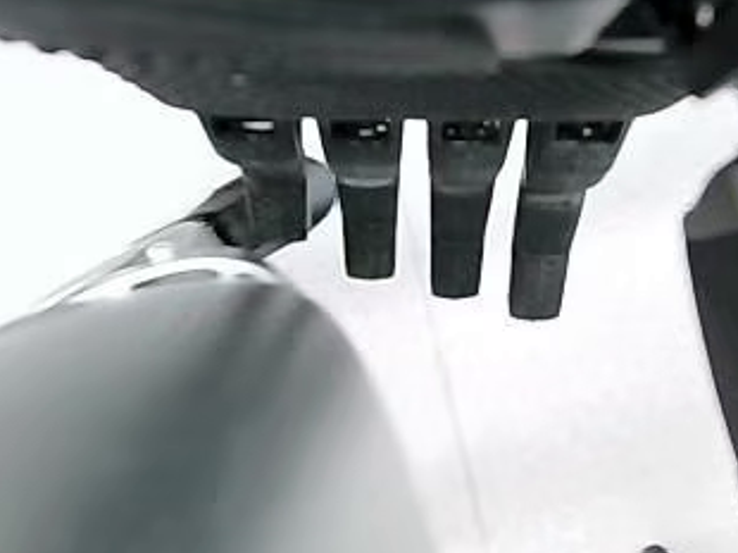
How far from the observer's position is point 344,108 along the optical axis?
78 mm

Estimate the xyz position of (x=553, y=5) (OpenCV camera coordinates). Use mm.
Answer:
(14, -20, 55)

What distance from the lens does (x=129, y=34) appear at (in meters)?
0.065

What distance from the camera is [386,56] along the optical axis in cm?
6.4

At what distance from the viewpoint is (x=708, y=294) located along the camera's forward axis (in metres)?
0.068

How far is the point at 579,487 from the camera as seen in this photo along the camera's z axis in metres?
0.647

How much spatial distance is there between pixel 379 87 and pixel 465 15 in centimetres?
1.6

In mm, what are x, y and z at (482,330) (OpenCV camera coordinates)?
(96, 46, 613)

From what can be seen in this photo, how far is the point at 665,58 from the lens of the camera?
62mm

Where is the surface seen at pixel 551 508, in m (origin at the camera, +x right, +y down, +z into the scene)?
(0.167, 0.214, 0.645)

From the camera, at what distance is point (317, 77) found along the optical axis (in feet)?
0.232

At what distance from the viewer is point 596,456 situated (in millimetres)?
646

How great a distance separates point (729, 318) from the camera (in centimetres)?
6.6
